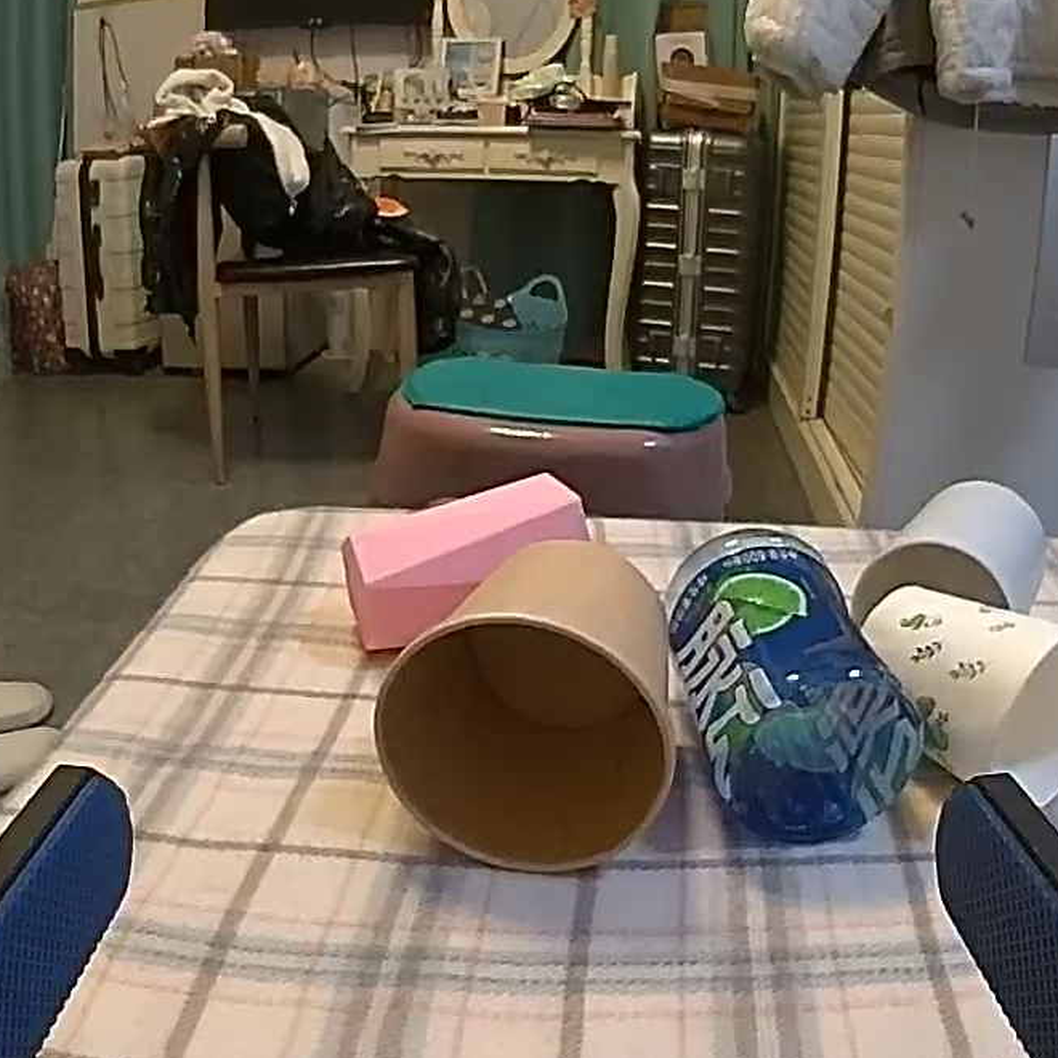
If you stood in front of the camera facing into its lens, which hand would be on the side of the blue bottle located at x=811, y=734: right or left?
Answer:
left
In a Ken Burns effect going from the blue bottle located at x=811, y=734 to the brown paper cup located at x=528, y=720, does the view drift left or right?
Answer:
left
